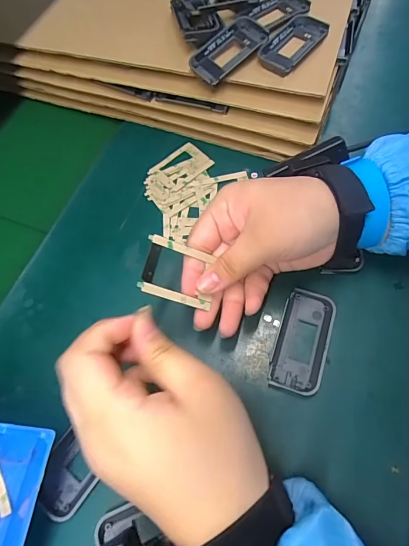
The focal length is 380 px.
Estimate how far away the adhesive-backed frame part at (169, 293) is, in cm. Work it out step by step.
Edge pixels: (137, 283), (211, 306)
True span ≈ 5.3 cm
Span in the image = sqrt((211 - 137)^2 + (306 - 283)^2) = 77 px
Depth = focal length * true span / span in the image = 380 * 5.3 / 77 = 26.2 cm
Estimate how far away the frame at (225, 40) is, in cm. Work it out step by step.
Edge pixels: (197, 76), (258, 23)
True span ≈ 7.5 cm
Span in the image = sqrt((258 - 197)^2 + (76 - 23)^2) = 81 px
Depth = focal length * true span / span in the image = 380 * 7.5 / 81 = 35.2 cm
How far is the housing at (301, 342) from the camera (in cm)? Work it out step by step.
Edge pixels: (316, 293), (290, 391)
True span ≈ 7.8 cm
Span in the image = sqrt((316 - 290)^2 + (391 - 293)^2) = 101 px
Depth = focal length * true span / span in the image = 380 * 7.8 / 101 = 29.3 cm
